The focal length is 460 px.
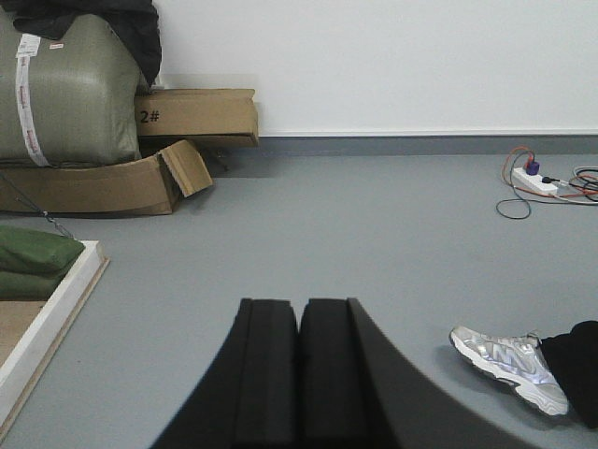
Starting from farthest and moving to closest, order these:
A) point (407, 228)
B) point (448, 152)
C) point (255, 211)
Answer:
point (448, 152), point (255, 211), point (407, 228)

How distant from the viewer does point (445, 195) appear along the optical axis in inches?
77.48

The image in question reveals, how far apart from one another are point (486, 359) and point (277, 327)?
3.803ft

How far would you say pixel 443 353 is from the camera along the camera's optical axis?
125.2 cm

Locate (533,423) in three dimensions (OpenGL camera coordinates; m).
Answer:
(0.542, -0.492, -1.076)

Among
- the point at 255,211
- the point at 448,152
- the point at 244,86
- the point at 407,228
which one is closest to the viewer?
the point at 407,228

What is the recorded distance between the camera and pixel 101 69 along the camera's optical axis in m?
1.70

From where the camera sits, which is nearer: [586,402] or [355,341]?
[355,341]

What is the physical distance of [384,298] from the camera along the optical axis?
4.712ft

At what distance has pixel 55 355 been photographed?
4.159 ft

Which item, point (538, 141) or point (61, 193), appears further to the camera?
point (538, 141)

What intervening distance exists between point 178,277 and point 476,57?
5.104ft

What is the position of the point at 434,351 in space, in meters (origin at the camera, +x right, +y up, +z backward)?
(0.366, -0.382, -1.258)

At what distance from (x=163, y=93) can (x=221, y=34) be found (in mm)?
360

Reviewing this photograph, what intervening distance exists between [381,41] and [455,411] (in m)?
2.10

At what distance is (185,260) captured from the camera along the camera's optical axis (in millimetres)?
1620

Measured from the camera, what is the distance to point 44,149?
1.66 metres

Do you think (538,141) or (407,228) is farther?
(538,141)

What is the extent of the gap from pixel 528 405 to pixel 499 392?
0.07 metres

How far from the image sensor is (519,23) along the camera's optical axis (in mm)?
1962

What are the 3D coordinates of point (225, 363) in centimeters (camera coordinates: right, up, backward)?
(-1.6, -3.3, -10.1)

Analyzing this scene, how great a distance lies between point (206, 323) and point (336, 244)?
557mm

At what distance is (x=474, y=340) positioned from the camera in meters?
1.15
